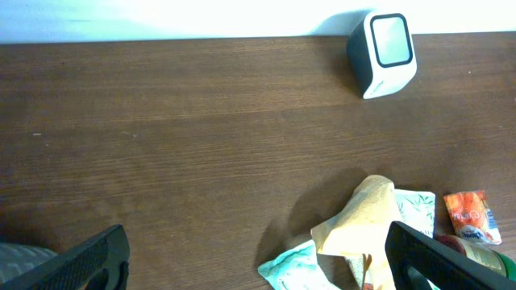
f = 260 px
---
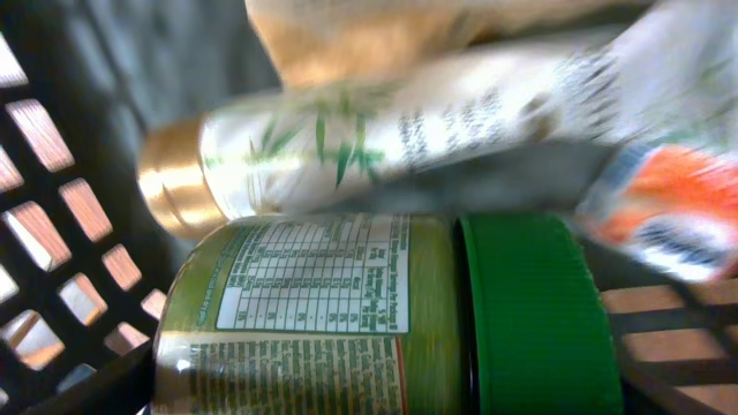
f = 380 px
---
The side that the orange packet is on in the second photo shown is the right.
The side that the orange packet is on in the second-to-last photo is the right.
